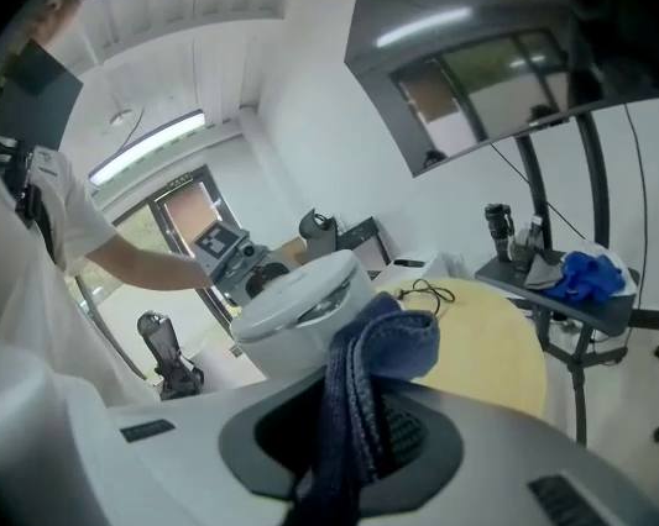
Question: distance from camera to the point at x=380, y=179?
Answer: About 1.26m.

Question: Can you tell how far the point at x=486, y=208 is from the camera?
Answer: About 0.47m.

Question: From where the camera stands, is the point at x=459, y=231 or the point at x=205, y=304 closer?
Answer: The point at x=459, y=231.

Question: Would you say the point at x=391, y=280 sits under 0.63m away from the camera? Return a boolean.
Answer: False

Question: Tell me the distance from the viewpoint to the point at x=202, y=337.
Answer: About 2.36m.

Question: what is distance between the point at x=202, y=337 and the point at x=380, y=179
Answer: About 3.03m.

Question: depth of the point at x=397, y=229
Answer: About 1.37m.

Question: How far is it from the point at x=205, y=304 over to the point at x=391, y=280?
Answer: About 2.53m.

